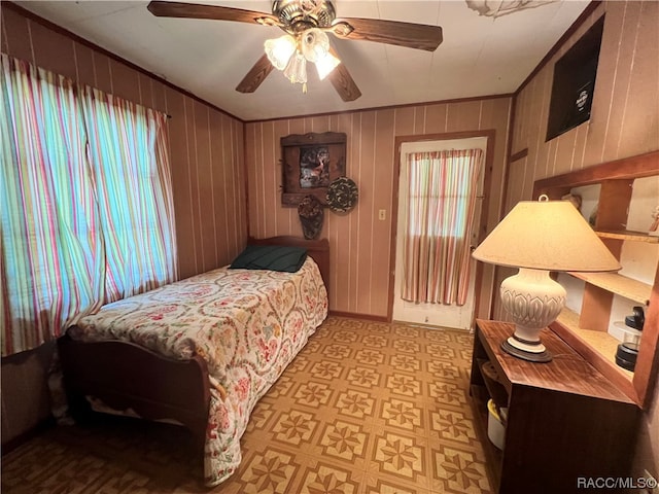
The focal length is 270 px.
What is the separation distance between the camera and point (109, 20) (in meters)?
1.47

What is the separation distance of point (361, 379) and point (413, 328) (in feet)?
3.57

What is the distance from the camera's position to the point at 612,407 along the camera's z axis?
3.17 feet

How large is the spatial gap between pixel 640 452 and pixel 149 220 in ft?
9.44

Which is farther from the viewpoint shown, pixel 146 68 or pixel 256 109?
pixel 256 109

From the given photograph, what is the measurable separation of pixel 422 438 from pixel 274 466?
32.3 inches

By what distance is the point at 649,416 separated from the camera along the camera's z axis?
917mm

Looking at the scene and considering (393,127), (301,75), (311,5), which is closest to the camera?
(311,5)

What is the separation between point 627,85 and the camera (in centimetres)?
111

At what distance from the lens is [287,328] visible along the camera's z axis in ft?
7.01

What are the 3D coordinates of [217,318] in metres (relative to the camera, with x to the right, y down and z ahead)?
(-0.62, 0.39, 1.47)

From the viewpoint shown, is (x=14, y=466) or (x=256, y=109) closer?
(x=14, y=466)

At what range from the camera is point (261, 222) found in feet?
10.9

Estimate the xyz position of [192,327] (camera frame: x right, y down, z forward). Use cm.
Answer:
(-70, 41, 135)

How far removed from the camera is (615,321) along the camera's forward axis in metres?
1.30

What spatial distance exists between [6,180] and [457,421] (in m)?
2.76

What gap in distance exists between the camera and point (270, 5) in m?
1.34

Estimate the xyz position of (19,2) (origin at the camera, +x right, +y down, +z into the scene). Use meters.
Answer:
(-1.56, -1.23, 1.34)

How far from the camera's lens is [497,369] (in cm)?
125

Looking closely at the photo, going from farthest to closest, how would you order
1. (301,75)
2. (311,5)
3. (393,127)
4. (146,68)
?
1. (393,127)
2. (146,68)
3. (301,75)
4. (311,5)

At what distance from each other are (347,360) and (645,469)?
1647mm

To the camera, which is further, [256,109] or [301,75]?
[256,109]

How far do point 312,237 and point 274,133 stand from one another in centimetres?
129
